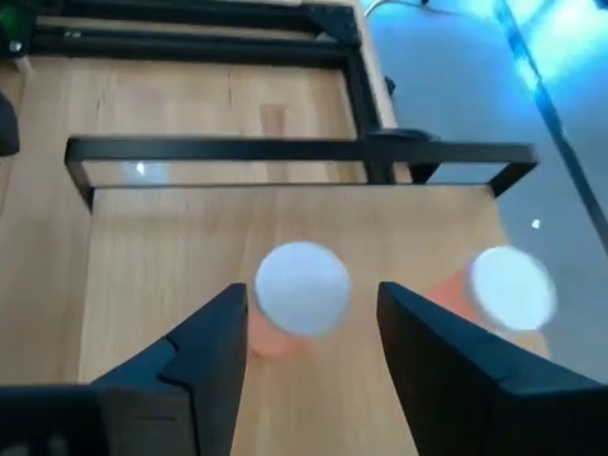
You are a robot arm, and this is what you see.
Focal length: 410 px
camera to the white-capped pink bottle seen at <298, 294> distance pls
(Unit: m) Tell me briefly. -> Roughly 0.11 meters from the viewpoint.
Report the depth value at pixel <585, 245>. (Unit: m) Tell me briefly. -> 1.52 meters or so.
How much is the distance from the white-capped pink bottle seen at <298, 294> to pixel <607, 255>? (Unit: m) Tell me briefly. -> Roughly 1.78 meters in a straight line.
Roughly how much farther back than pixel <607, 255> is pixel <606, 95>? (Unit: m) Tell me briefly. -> By about 0.36 meters.
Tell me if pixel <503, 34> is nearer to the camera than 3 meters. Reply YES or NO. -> YES
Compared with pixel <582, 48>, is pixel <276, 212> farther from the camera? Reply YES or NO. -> NO
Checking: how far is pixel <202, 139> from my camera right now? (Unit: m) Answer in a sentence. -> It's about 0.16 meters away.
